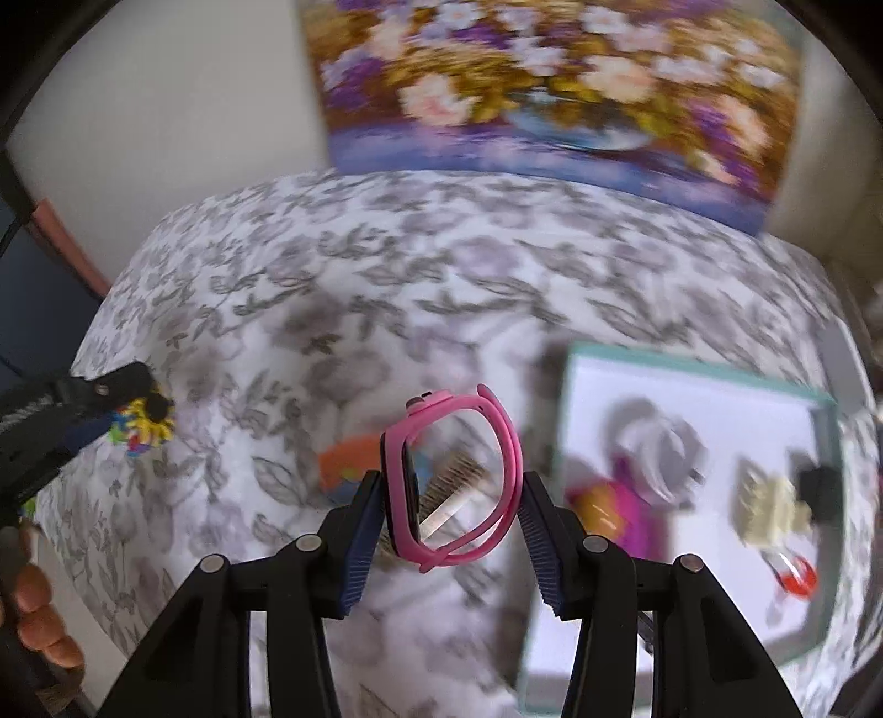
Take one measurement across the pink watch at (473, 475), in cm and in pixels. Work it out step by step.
Actual size ≈ 4.7 cm
Edges: (387, 488), (522, 468)
Size in the image = √((522 − 387)² + (488 − 468)²) = 136 px
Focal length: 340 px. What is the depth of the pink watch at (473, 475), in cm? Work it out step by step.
Distance = focal length × actual size / size in the image = 340 × 4.7 / 136 = 11.8 cm
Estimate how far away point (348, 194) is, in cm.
36.1
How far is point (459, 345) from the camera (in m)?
0.250
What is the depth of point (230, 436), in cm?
24.1
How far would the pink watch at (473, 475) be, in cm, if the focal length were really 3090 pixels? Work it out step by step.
Distance = focal length × actual size / size in the image = 3090 × 4.7 / 136 = 106.8 cm
